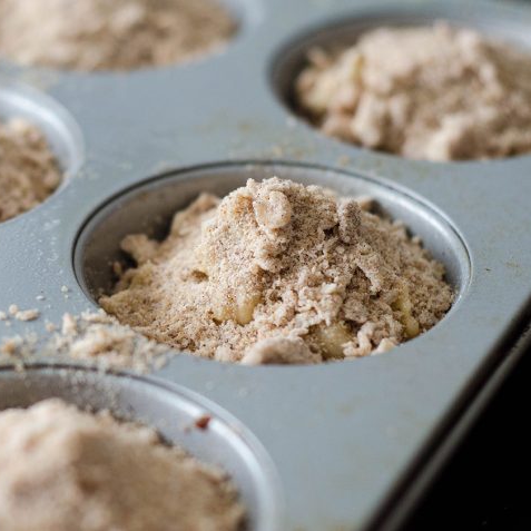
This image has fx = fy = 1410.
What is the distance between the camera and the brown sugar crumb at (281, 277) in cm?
Approximately 24.6 centimetres
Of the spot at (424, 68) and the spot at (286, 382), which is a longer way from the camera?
The spot at (424, 68)
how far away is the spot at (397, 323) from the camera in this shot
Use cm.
Approximately 24.4 centimetres
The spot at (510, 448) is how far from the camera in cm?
Approximately 24.9 centimetres
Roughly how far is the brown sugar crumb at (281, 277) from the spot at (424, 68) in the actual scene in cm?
Approximately 9.2 centimetres
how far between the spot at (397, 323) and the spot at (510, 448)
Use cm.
Approximately 3.1 centimetres
